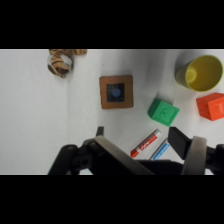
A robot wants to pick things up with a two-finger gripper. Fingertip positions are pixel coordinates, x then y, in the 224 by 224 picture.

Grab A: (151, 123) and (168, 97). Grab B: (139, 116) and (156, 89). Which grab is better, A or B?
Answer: A

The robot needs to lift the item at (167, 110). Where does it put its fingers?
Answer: [[147, 118], [174, 102]]

